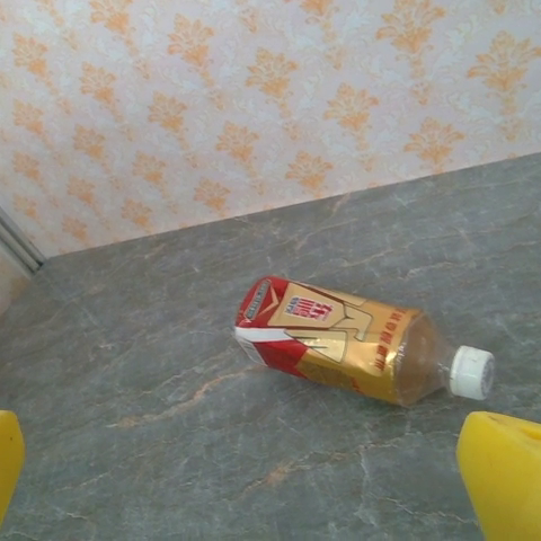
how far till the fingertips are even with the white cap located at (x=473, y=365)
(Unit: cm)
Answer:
13.7
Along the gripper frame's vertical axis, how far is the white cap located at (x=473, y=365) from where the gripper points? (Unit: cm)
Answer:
9.2 down
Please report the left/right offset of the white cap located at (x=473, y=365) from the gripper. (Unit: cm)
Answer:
13.7 right
